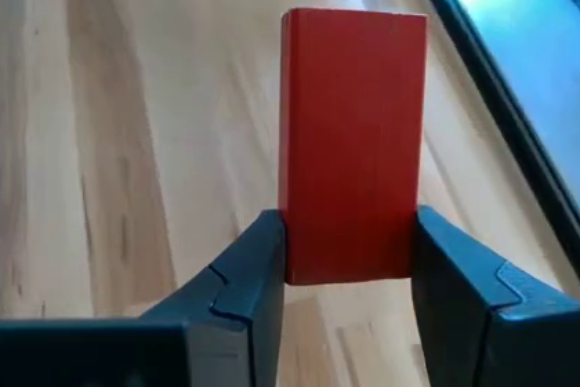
true length of the red block near (x=354, y=51) - 6 centimeters
width of the red block near (x=354, y=51) in scene - 3 centimeters
camera-to-red block near (x=354, y=51) distance - 10 centimeters
